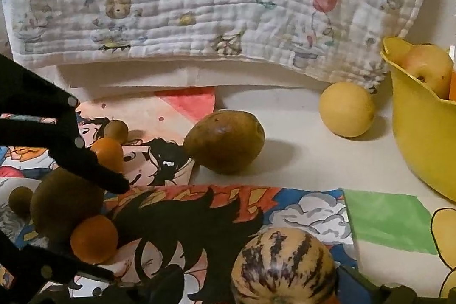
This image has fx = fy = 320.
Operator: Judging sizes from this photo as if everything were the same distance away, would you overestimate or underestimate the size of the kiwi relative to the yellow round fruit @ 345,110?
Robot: Overestimate.
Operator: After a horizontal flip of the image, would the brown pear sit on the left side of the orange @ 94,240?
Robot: Yes.
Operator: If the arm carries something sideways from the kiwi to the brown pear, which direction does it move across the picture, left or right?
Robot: Right.
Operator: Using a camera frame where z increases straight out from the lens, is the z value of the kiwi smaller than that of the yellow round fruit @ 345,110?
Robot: Yes.
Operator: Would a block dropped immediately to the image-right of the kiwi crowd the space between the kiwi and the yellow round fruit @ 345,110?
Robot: Yes.
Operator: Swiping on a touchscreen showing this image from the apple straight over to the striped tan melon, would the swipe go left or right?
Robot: Left.
